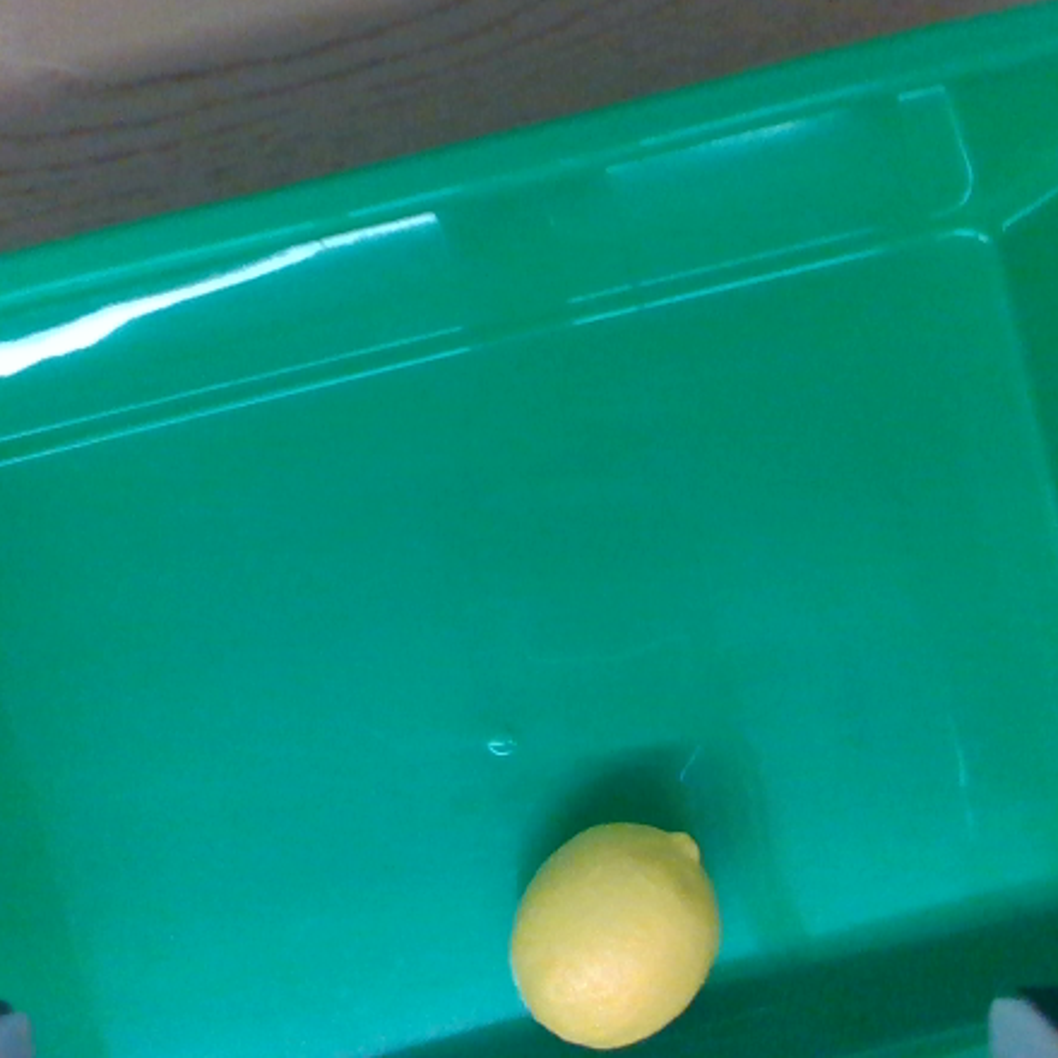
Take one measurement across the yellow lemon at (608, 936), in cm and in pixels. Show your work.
Actual span ≈ 5.6 cm
Opposite edges: (510, 936), (720, 936)
Span in pixels = 720 - 510 = 210 px
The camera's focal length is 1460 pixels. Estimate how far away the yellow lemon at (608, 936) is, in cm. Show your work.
Depth = focal length * actual span / span in pixels = 1460 * 5.6 / 210 = 38.9 cm
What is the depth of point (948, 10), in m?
0.424
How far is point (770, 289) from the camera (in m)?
0.423
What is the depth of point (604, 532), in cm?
43.0
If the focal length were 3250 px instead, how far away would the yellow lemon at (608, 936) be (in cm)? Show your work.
Depth = focal length * actual span / span in pixels = 3250 * 5.6 / 210 = 86.7 cm
